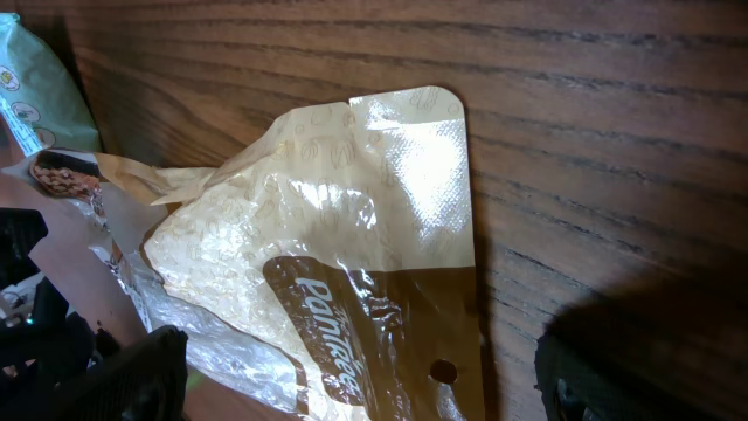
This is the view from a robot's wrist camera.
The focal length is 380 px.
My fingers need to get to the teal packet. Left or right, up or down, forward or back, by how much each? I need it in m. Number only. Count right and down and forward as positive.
[-0.181, -0.037, 0.138]
